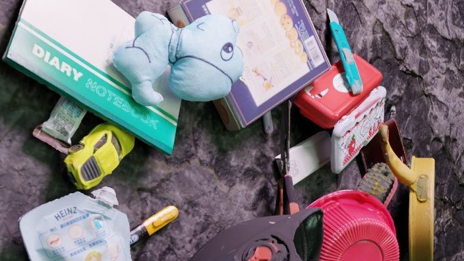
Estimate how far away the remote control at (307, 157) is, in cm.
92.2
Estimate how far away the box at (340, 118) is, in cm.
95.7
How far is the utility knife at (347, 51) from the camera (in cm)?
96.2
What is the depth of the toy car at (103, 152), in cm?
66.4
